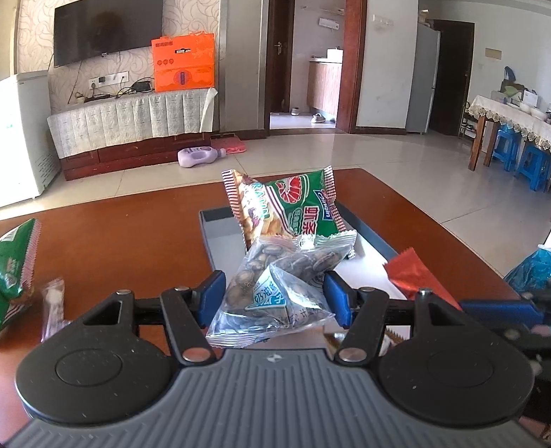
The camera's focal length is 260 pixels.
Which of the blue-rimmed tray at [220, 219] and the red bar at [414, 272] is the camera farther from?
The blue-rimmed tray.
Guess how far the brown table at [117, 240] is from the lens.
1.0 ft.
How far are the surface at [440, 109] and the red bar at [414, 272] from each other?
15.2 ft.
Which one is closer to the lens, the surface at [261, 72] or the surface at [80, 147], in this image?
The surface at [80, 147].
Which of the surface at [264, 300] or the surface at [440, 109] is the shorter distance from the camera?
The surface at [264, 300].
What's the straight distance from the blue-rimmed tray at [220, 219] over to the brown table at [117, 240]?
0.5 ft.
